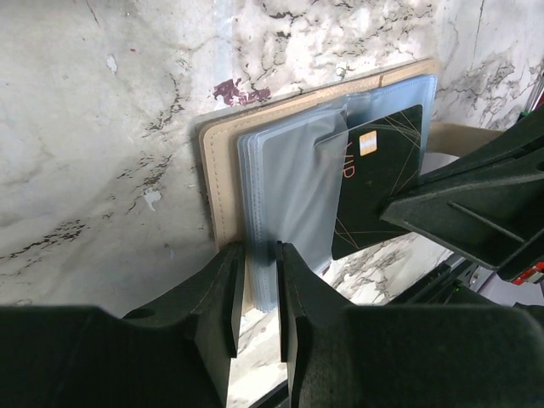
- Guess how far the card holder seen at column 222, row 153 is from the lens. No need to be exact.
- 0.12m.
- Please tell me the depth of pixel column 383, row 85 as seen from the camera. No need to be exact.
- 0.17m from the camera.
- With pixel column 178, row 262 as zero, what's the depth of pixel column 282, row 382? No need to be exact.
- I'd say 0.11m.
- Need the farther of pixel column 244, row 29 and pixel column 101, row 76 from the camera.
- I think pixel column 244, row 29.
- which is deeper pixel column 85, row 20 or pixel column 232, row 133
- The more distant is pixel column 232, row 133.
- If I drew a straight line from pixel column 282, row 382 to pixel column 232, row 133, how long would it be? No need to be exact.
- About 0.20m.
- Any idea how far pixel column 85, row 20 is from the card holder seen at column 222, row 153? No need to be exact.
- About 0.06m.
